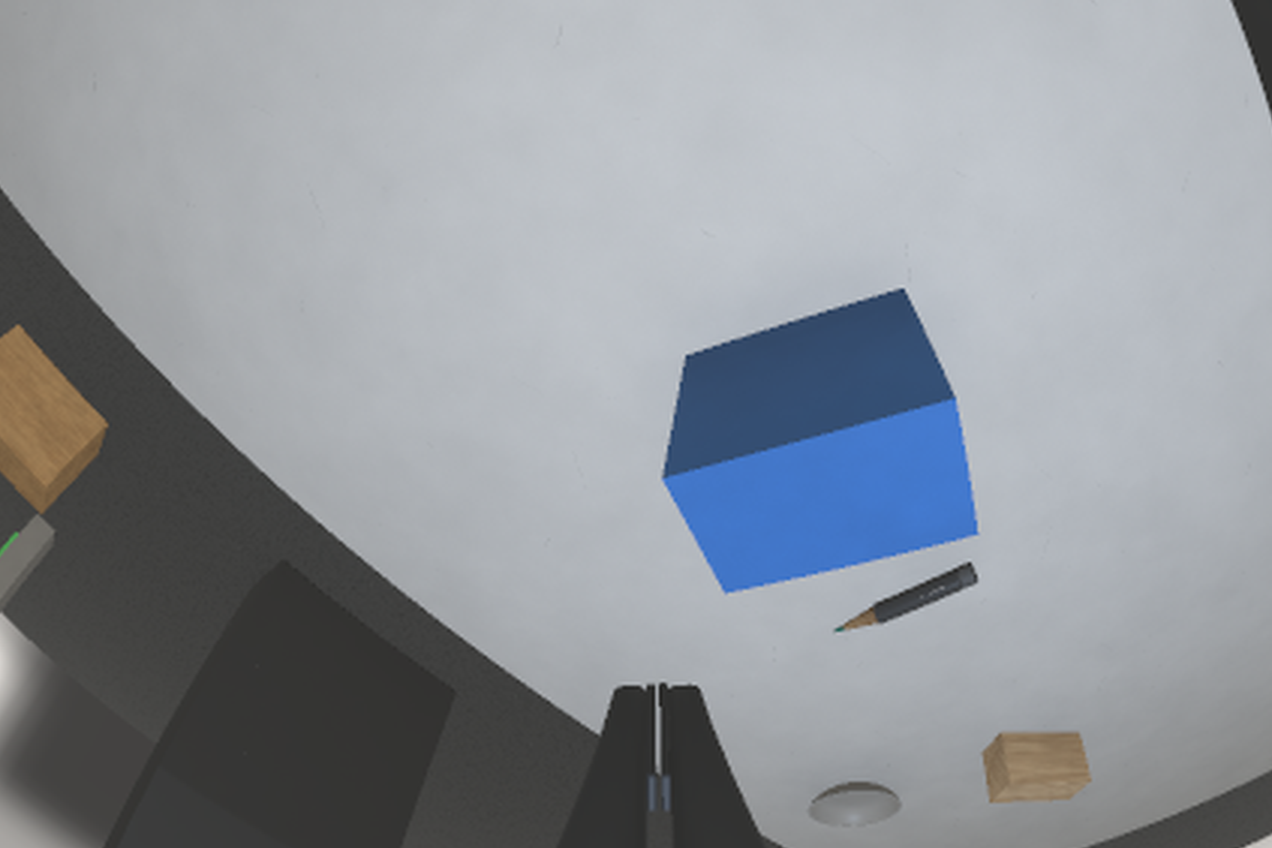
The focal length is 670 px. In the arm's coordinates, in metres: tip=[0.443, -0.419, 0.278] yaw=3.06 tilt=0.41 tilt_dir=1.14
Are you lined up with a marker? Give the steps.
Marker: at (915, 596)
Spot straight below the gripper: (714, 298)
Gap right in the image ~ 0.125 m
Gap up in the image ~ -0.167 m
Image right, in the arm's axes = (cos(yaw), sin(yaw)) = (cos(3.06), sin(3.06)) = (-0.997, 0.082)
Image up, in the arm's axes = (-sin(yaw), cos(yaw)) = (-0.082, -0.997)
Move = gap right * image right + gap up * image up = 0.125 * (-0.997, 0.082) + (-0.167) * (-0.082, -0.997) = (-0.111, 0.177) m
Goal = tip + move = (0.443, -0.419) + (-0.111, 0.177) = (0.332, -0.242) m
Length of the move = sqrt((-0.111)**2 + 0.177**2) = 0.209 m
Lined up (within 0.02 m)? 0.209 >= 0.02, so no
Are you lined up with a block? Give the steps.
Block: at (819, 446)
Spot straight below the gripper: (714, 298)
Gap right in the image ~ 0.040 m
Gap up in the image ~ -0.010 m
Image right, in the arm's axes = (cos(yaw), sin(yaw)) = (cos(3.06), sin(3.06)) = (-0.997, 0.082)
Image up, in the arm's axes = (-sin(yaw), cos(yaw)) = (-0.082, -0.997)
Move = gap right * image right + gap up * image up = 0.040 * (-0.997, 0.082) + (-0.010) * (-0.082, -0.997) = (-0.039, 0.013) m
Goal = tip + move = (0.443, -0.419) + (-0.039, 0.013) = (0.404, -0.406) m
Length of the move = sqrt((-0.039)**2 + 0.013**2) = 0.041 m
Lined up (within 0.02 m)? 0.041 >= 0.02, so no
